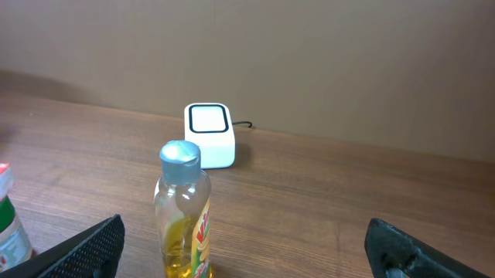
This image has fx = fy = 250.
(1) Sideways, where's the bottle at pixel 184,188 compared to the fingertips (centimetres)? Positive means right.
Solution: -4.8
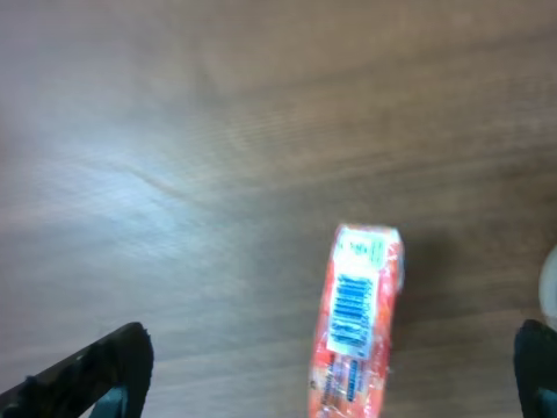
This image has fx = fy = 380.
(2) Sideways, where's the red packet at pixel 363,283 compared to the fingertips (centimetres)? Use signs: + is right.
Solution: +1.1
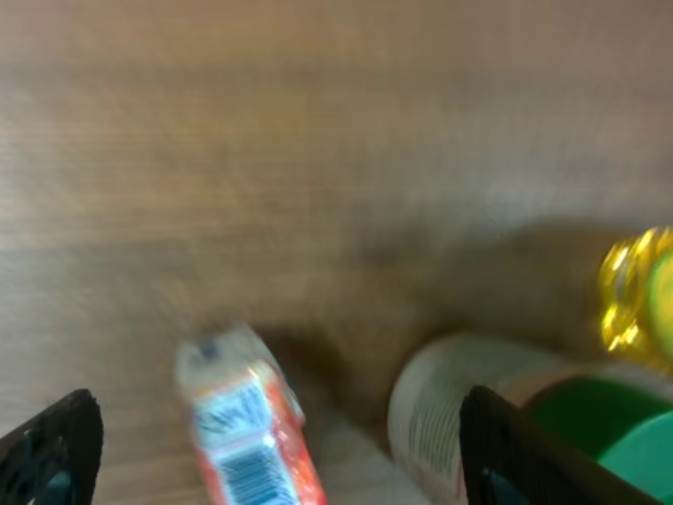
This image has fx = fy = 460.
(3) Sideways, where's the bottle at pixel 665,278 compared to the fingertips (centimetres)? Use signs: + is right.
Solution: +14.3
